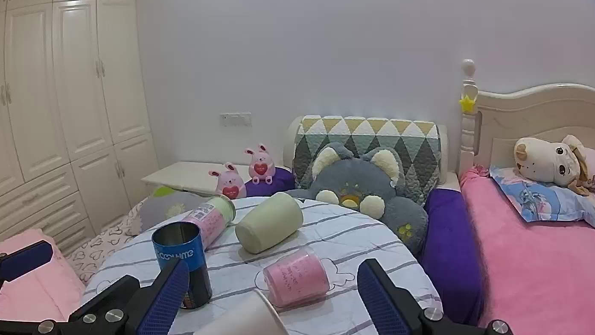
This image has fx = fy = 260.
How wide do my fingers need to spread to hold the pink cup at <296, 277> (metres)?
About 0.071 metres.
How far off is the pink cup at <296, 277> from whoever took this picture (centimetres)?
About 29.7 centimetres.
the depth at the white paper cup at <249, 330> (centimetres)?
About 22.6 centimetres.
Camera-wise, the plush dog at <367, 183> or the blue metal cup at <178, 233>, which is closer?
The blue metal cup.
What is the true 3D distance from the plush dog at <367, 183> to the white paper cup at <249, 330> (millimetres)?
About 785 millimetres.
